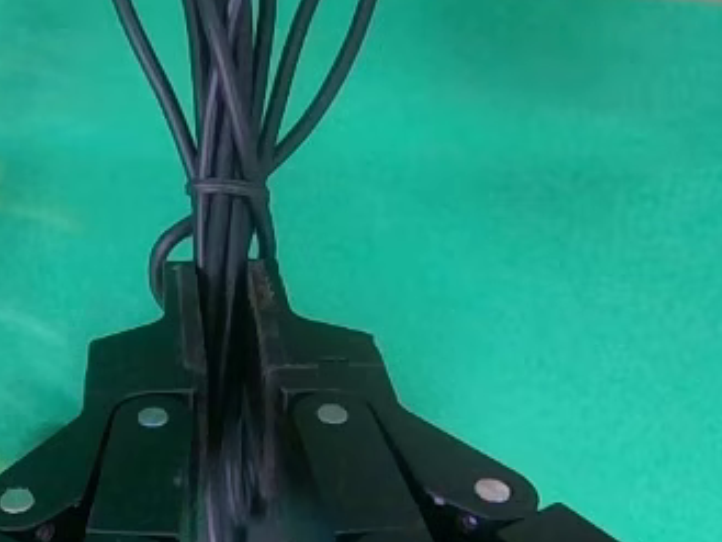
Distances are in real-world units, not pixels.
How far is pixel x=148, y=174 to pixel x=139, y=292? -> 3.3 cm
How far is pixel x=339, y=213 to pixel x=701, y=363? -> 14.3 cm
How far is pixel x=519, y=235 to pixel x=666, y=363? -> 7.2 cm
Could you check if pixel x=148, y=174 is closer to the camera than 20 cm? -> nope
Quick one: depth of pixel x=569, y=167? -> 32.6 cm
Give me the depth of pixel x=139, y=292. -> 26.4 cm
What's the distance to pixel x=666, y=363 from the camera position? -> 34.9 cm
